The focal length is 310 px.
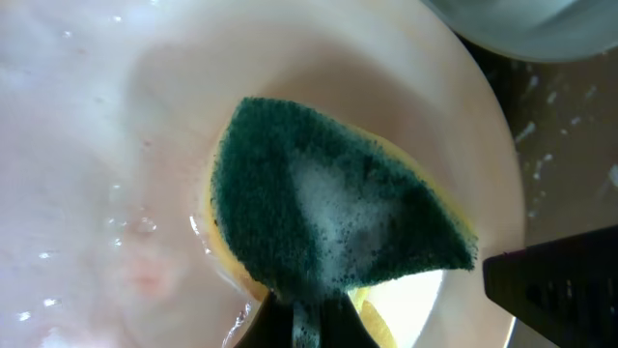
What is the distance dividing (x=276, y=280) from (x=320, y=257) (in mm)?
13

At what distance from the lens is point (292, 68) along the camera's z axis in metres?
0.10

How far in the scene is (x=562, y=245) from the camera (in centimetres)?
9.3

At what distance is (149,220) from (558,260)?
4.77 inches

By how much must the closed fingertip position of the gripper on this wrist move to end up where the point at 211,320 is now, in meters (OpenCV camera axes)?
(-0.029, 0.011, 0.002)

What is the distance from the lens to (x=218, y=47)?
0.290 ft

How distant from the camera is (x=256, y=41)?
0.296 ft

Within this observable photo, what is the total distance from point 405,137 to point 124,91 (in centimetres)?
8.7

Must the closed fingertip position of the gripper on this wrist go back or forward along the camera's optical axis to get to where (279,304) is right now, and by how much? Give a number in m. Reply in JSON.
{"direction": "back", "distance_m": 0.024}

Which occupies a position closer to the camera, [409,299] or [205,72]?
[205,72]

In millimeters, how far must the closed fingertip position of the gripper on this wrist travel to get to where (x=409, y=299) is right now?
49

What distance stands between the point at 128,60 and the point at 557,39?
16.0 centimetres

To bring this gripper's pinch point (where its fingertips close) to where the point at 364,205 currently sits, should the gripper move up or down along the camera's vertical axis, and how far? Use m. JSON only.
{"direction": "up", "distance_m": 0.025}

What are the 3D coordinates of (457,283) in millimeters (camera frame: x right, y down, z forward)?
(57, 42, 119)

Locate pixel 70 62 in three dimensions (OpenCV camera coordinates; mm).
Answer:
(-60, -28, 78)

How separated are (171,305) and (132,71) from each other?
0.226 feet

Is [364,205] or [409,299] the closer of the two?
[364,205]

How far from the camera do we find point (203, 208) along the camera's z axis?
0.305 feet

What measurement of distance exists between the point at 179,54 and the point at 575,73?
15.9 centimetres

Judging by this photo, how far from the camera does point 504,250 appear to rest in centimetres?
11.4

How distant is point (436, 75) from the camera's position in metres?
0.10

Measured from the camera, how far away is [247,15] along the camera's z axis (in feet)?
0.29

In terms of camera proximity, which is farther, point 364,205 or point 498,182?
point 498,182

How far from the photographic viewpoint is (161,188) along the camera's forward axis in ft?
0.30

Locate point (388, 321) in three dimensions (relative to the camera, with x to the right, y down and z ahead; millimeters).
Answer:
(30, 56, 119)
